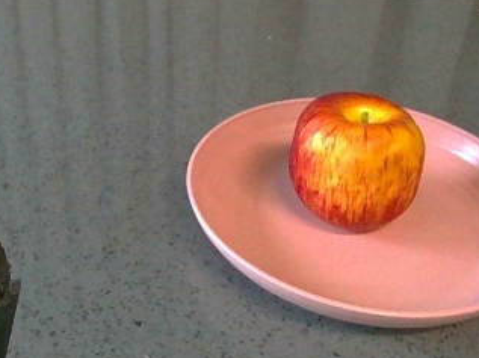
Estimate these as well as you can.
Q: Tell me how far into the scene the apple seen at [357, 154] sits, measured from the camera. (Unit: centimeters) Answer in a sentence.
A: In camera coordinates, the apple seen at [357, 154] has a depth of 29.9 cm.
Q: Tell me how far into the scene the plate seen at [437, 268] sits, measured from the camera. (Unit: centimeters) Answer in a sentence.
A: In camera coordinates, the plate seen at [437, 268] has a depth of 30.9 cm.
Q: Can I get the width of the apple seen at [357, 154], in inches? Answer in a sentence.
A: The true width of the apple seen at [357, 154] is 2.7 in.
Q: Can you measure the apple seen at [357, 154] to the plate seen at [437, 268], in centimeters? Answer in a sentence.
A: The real-world distance between the apple seen at [357, 154] and the plate seen at [437, 268] is approximately 7.4 cm.
